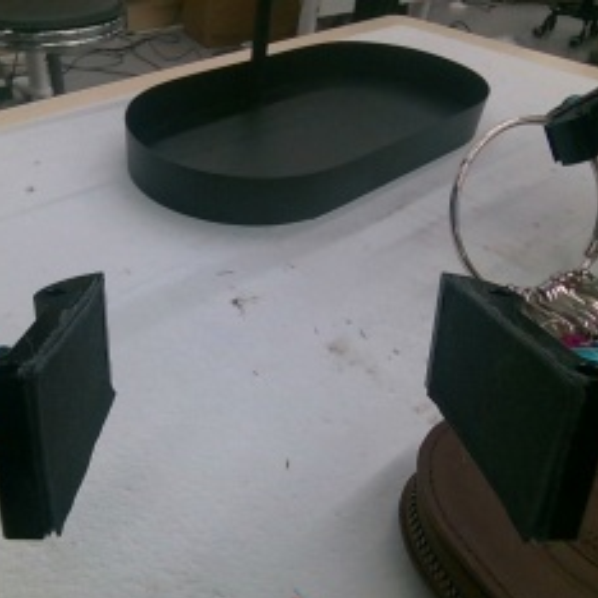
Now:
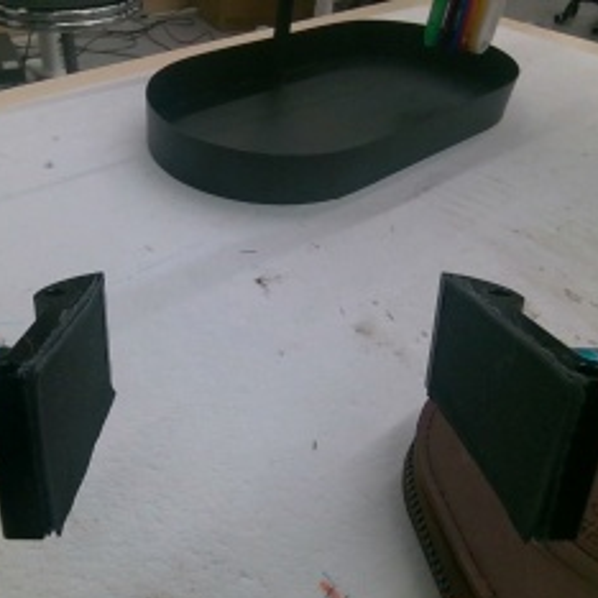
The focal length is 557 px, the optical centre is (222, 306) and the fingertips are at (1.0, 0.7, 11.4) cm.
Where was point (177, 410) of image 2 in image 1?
[154, 431]
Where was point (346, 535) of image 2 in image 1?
[316, 552]
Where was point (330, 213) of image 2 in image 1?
[306, 233]
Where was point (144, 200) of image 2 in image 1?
[123, 223]
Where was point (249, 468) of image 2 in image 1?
[223, 488]
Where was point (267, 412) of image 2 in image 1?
[241, 432]
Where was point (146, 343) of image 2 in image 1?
[124, 366]
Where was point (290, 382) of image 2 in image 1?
[264, 401]
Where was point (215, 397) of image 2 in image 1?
[191, 418]
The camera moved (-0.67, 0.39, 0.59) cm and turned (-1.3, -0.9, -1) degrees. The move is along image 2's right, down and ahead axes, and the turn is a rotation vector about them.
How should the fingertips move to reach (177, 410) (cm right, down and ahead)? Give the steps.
Same point in image 1: (154, 431)
Lens distortion: small
Corrected for the turn = (154, 431) rotated by (1.3, 0.9, 1) degrees = (161, 416)
Shift in x = 161 - 177 = -16 px
Pixels from centre = 161 - 222 = -61 px
Depth = (focal length · move right - pixels from centre · move ahead) / shift = (557 · (-0.67) - (-61) · 0.59) / (-16) = (-373.19 - (-35.99)) / (-16) = -337.2 / (-16) = 21.1 cm
Right of the camera = (x - centre x) · depth / focal length = (177 - 222) · 21.1 / 557 = -1.7 cm
Down from the camera = (y - centre y) · depth / focal length = (410 - 306) · 21.1 / 557 = 3.9 cm
From the fingertips = (right, down, depth) - fingertips = (-1.7, 3.9, 21.1) - (1.0, 0.7, 11.4) = (-2.7, 3.2, 9.7) cm
If I closed now, would that point be between the fingertips? no
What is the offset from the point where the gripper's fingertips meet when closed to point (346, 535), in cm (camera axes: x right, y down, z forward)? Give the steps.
Same point in image 1: (316, 552)
Lens distortion: small
Corrected for the turn = (316, 552) rotated by (1.3, 0.9, 1) degrees = (320, 539)
Shift in x = 320 - 346 = -26 px
Pixels from centre = 320 - 222 = 98 px
Depth = (focal length · move right - pixels from centre · move ahead) / shift = (557 · (-0.67) - 98 · 0.59) / (-26) = (-373.19 - 57.82) / (-26) = -431.01 / (-26) = 16.6 cm
Right of the camera = (x - centre x) · depth / focal length = (346 - 222) · 16.6 / 557 = 3.7 cm
Down from the camera = (y - centre y) · depth / focal length = (535 - 306) · 16.6 / 557 = 6.8 cm
From the fingertips = (right, down, depth) - fingertips = (3.7, 6.8, 16.6) - (1.0, 0.7, 11.4) = (2.7, 6.1, 5.2) cm
If I closed now, would that point be between the fingertips? no
